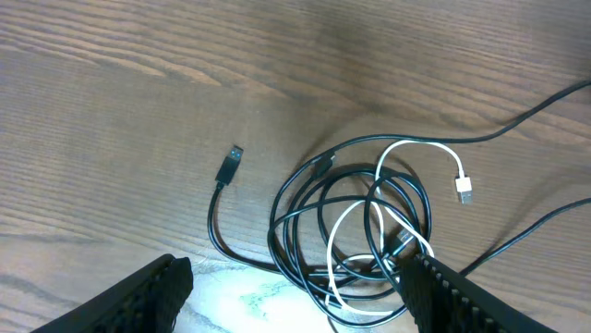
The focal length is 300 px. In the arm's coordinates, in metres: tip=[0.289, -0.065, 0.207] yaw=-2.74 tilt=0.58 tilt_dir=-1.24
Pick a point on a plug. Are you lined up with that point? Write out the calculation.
Plug: at (463, 180)
Going straight down, the gripper lands at: (286, 226)
Error right in the picture ≈ 0.189 m
Error up in the picture ≈ 0.049 m
Picture right, in the arm's axes = (cos(yaw), sin(yaw)) = (cos(-2.74), sin(-2.74)) = (-0.920, -0.391)
Picture up, in the arm's axes = (-sin(yaw), cos(yaw)) = (0.391, -0.920)
Move = error right × picture right + error up × picture up = 0.189 × (-0.920, -0.391) + 0.049 × (0.391, -0.920) = (-0.155, -0.119) m
Goal = tip + move = (0.289, -0.065) + (-0.155, -0.119) = (0.134, -0.184) m
Length of the move = √((-0.155)² + (-0.119)²) = 0.195 m
Lined up (within 0.02 m)? 0.195 ≥ 0.02, so no
